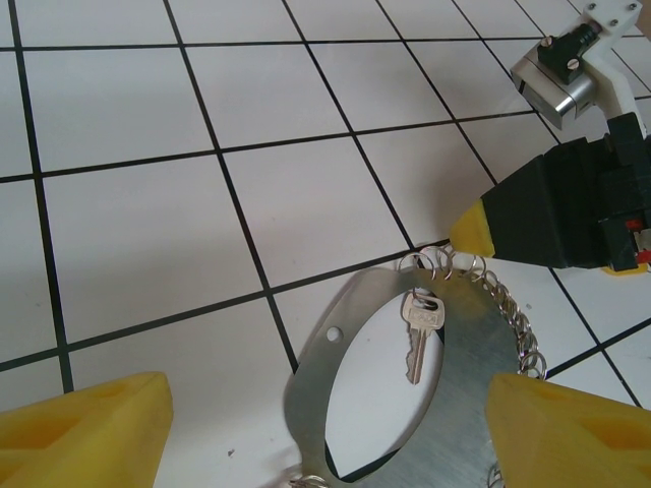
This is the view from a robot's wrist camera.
Q1. Figure out whether the spot at (435, 170) or the spot at (411, 407) is nearer the camera.
A1. spot at (411, 407)

Q2. What depth does the camera see the spot at (194, 467) at in meters? Leave out the unit.
A2. 0.175

Q3. is the spot at (556, 125) more distant from the lens than the spot at (254, 412)
A3. Yes.

Q4. distance from camera to the spot at (573, 334) in meters? Leave out the unit.
A4. 0.264

Q5. please estimate depth for the spot at (557, 257)
(Unit: meters) Leave out the unit.
A5. 0.205

Q6. Distance from the spot at (573, 334) to the spot at (411, 407) in meters? Leave out the unit.
A6. 0.132

Q7. I'd like to know the distance between the spot at (556, 125) and the spot at (194, 467). (Unit: meters) Leave out the unit.
A7. 0.262

